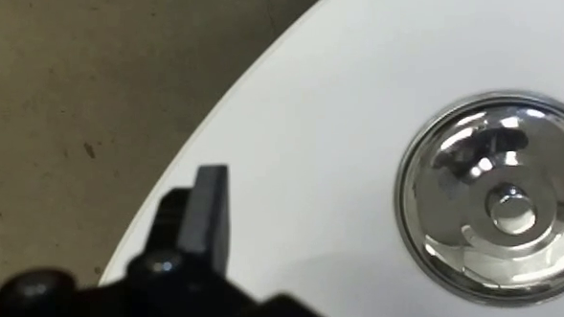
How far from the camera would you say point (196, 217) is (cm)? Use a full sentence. Looking through the camera, point (196, 217) is about 13.5 centimetres away.
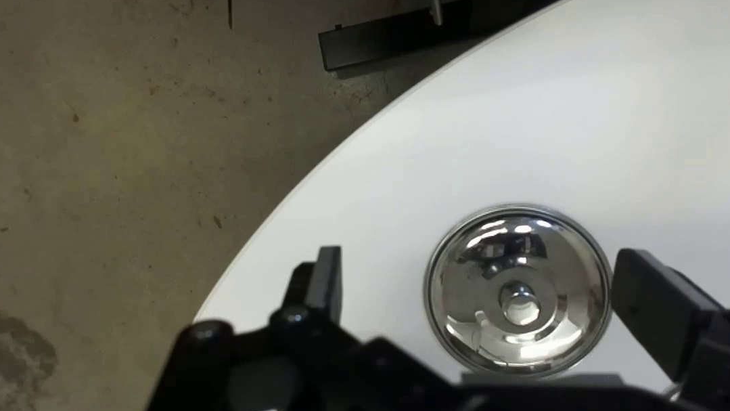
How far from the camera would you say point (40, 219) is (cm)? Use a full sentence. Looking through the camera, point (40, 219) is about 120.2 centimetres away.
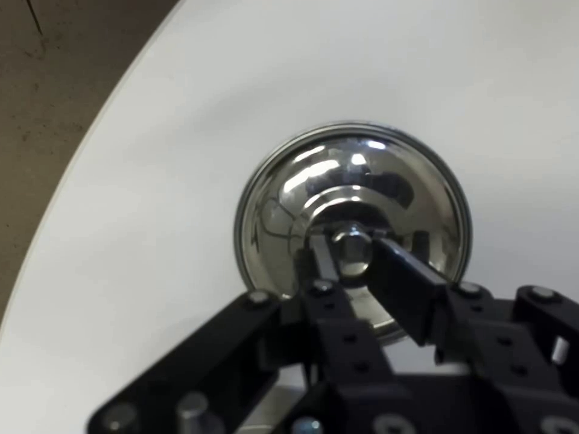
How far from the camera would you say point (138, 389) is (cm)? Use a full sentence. Looking through the camera, point (138, 389) is about 8.9 centimetres away.
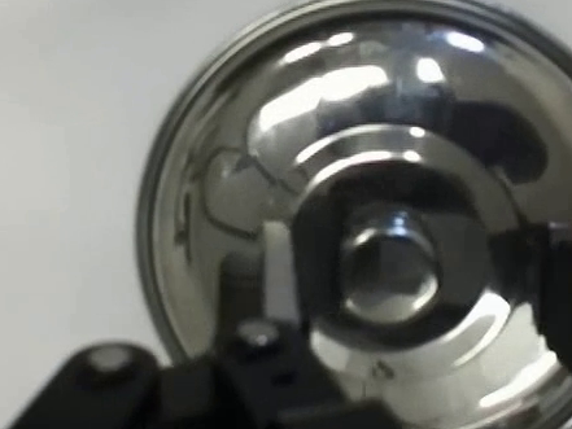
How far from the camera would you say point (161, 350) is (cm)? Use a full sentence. Looking through the camera, point (161, 350) is about 19.3 centimetres away.
